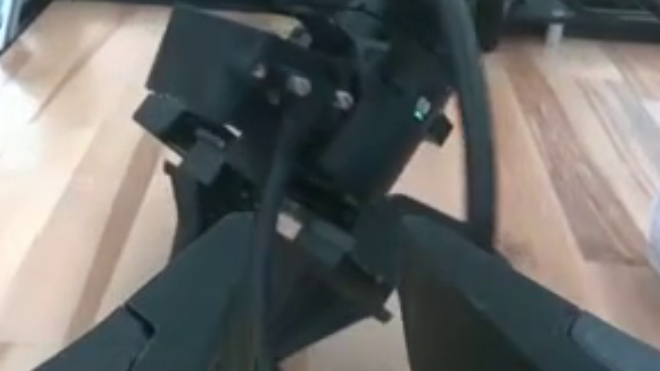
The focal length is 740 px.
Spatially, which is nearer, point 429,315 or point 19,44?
point 429,315

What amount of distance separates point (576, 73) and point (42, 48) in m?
0.395

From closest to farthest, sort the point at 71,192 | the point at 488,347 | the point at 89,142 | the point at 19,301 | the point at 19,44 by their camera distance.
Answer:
the point at 488,347, the point at 19,301, the point at 71,192, the point at 89,142, the point at 19,44

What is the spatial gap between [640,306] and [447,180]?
0.117m

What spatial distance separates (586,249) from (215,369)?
1.131ft

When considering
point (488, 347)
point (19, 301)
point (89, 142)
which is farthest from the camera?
point (89, 142)

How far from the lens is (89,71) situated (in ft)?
1.638

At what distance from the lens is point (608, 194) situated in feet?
1.401

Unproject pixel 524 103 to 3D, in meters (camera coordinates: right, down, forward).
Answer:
(0.130, -0.057, 0.512)

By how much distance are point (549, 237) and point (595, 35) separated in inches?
11.62

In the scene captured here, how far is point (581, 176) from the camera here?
440mm

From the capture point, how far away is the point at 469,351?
3.24 inches

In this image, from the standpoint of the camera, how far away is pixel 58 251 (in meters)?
0.341

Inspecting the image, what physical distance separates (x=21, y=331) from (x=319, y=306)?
0.129 meters

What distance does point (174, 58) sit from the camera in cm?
24.5

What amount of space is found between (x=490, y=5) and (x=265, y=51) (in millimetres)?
99

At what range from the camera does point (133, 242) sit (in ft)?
1.158

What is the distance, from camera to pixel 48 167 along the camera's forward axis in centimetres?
39.7

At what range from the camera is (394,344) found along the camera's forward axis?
1.044 feet

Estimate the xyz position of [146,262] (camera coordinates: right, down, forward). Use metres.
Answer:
(-0.086, 0.036, 0.342)

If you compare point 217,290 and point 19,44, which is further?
point 19,44

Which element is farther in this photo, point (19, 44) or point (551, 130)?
point (19, 44)

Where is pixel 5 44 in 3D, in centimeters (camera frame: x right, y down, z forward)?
(-24.1, -10.4, 52.1)
